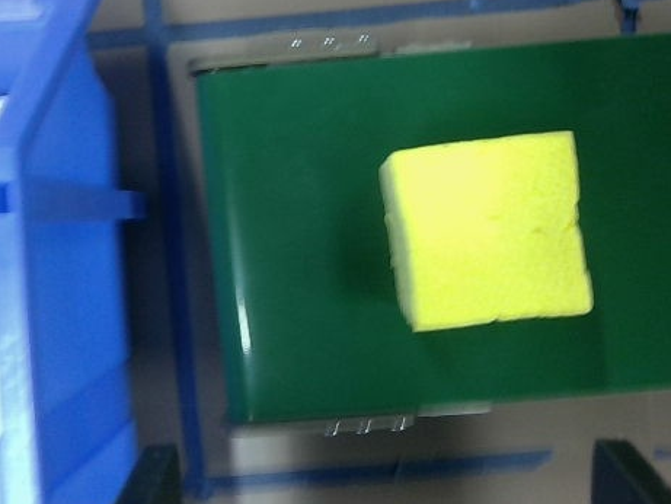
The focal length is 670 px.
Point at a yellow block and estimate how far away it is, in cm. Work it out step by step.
Position in the image: (489, 230)
Endpoints: (388, 244), (578, 221)
Apparent size = √((578 − 388)² + (244 − 221)²) = 191 px
Physical size ≈ 7.3 cm
Depth = focal length × physical size ÷ apparent size = 670 × 7.3 ÷ 191 = 25.6 cm
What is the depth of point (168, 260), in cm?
35.4
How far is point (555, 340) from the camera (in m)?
0.278
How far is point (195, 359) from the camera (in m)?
0.354
